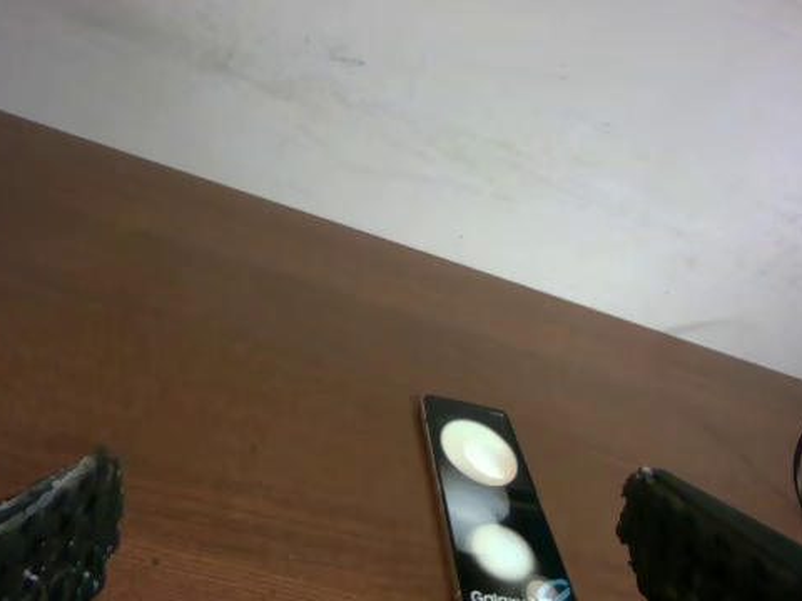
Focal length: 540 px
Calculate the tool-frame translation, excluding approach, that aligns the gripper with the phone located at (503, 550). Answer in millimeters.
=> 69 mm to the right and 190 mm down
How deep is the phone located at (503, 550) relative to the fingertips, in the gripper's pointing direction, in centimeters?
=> 14.3 cm
